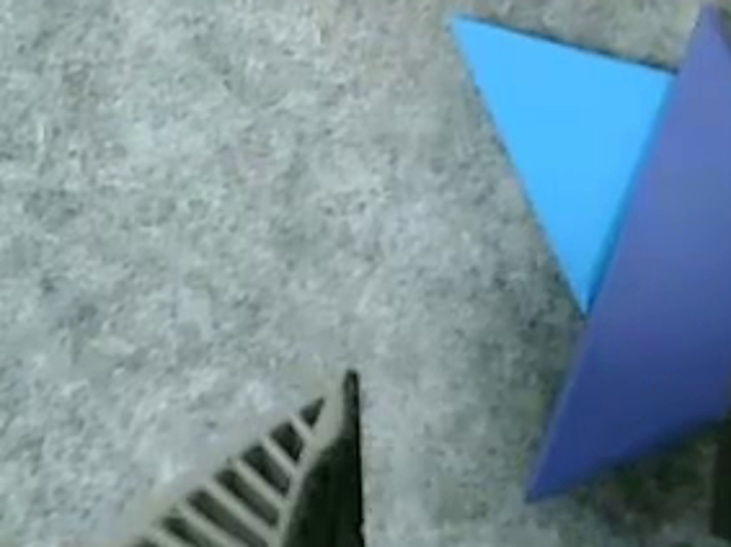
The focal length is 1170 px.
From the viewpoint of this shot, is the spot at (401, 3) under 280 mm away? yes
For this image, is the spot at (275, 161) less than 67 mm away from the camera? no
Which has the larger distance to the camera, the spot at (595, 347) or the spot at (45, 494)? the spot at (45, 494)
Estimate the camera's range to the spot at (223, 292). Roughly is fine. approximately 163 mm
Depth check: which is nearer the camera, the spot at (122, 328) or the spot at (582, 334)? the spot at (582, 334)
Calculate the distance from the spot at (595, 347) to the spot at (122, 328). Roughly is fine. approximately 69 mm
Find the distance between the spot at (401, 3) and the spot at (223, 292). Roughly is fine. approximately 47 mm
